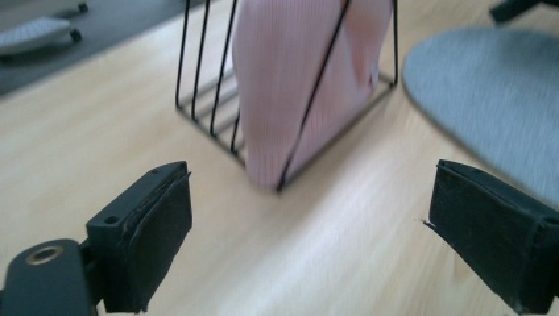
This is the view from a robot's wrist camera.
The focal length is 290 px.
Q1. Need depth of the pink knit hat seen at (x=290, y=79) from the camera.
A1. 16.1 centimeters.

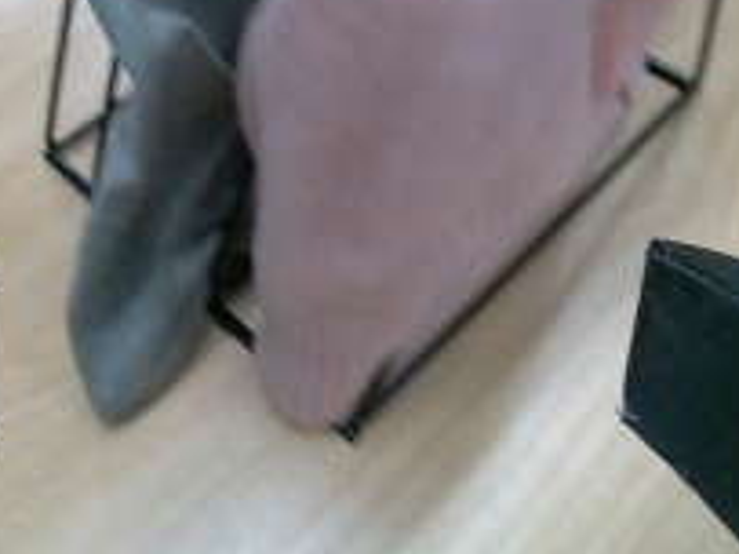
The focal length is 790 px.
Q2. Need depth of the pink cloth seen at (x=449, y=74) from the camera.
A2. 12.8 centimeters.

